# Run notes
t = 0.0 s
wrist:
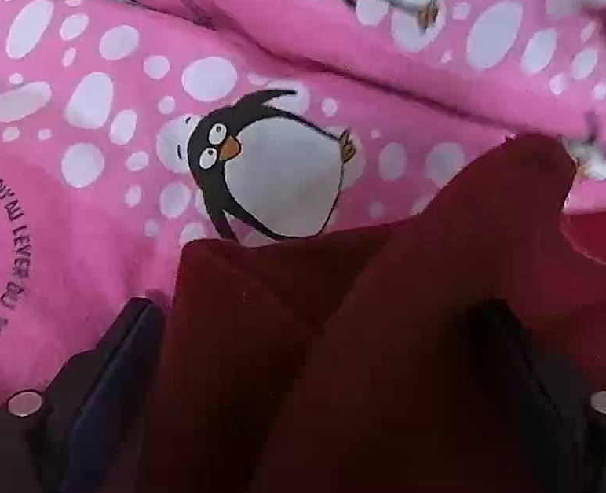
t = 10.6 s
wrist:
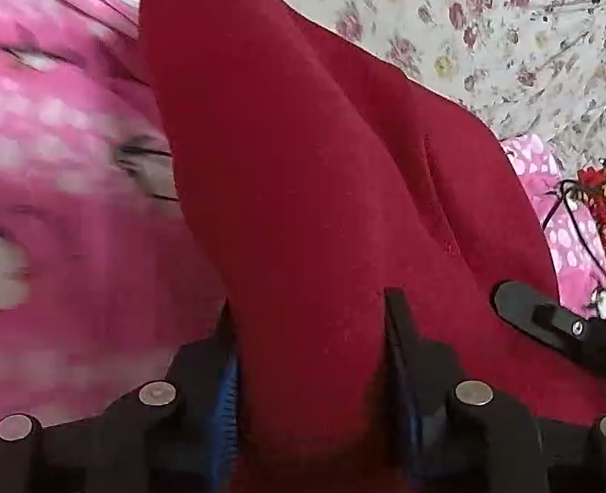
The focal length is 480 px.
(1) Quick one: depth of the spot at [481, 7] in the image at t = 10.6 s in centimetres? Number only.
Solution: 42.2
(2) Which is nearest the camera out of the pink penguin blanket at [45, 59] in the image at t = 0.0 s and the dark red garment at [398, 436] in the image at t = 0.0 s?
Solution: dark red garment
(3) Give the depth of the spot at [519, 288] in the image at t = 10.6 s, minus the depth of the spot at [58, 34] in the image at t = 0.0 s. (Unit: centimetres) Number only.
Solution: 6.0
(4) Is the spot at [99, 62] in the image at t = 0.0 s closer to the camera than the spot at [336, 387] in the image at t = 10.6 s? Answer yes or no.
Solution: no
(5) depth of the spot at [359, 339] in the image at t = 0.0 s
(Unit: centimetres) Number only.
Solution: 10.4
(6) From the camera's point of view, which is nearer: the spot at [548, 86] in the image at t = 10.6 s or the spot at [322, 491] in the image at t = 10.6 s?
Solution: spot at [322, 491] in the image at t = 10.6 s
